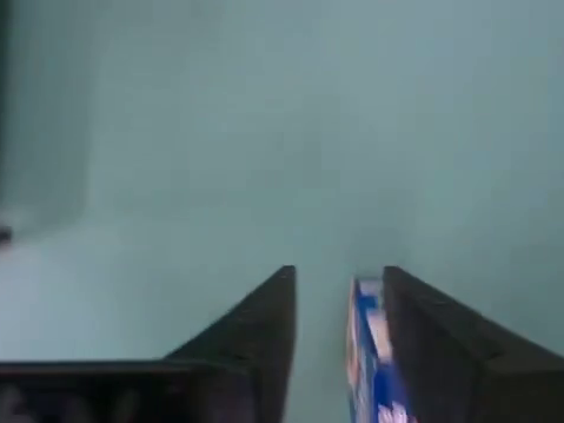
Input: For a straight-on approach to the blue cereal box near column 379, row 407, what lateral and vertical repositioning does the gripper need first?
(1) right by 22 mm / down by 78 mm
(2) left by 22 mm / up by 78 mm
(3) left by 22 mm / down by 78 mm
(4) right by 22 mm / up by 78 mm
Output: (1)
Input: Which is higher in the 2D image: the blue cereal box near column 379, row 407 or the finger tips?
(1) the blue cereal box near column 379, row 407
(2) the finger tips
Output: (2)
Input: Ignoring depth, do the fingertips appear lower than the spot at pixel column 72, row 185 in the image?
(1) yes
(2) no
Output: (1)
